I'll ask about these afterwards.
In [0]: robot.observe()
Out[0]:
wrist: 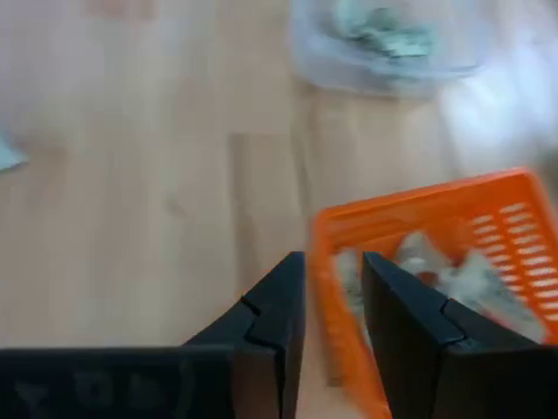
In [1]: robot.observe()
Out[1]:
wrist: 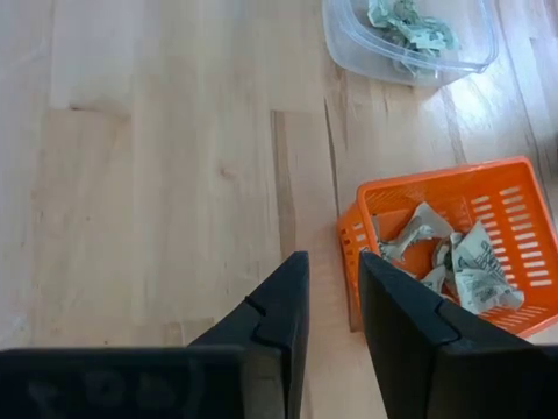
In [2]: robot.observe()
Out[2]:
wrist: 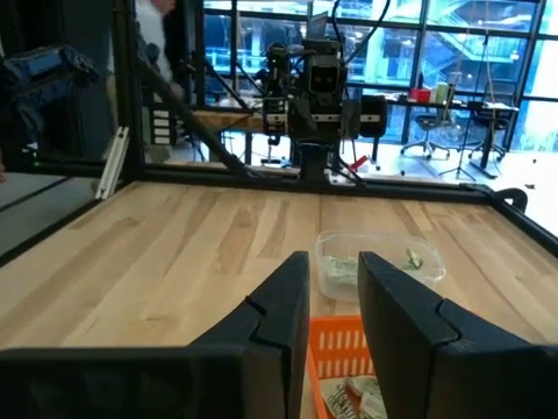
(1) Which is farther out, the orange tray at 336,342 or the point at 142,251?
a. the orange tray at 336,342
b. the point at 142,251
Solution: b. the point at 142,251
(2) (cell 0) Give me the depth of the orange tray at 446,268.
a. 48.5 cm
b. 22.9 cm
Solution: b. 22.9 cm
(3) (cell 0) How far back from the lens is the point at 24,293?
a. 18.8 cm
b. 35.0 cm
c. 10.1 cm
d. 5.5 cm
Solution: a. 18.8 cm
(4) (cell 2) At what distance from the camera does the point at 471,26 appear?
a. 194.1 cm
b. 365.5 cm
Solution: b. 365.5 cm
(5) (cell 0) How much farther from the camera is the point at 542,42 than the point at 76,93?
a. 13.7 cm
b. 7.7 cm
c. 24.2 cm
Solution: a. 13.7 cm
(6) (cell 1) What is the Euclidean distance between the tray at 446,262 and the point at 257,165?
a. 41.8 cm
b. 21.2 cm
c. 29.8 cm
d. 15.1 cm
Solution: d. 15.1 cm
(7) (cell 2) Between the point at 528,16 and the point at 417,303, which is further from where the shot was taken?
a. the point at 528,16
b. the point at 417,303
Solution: a. the point at 528,16
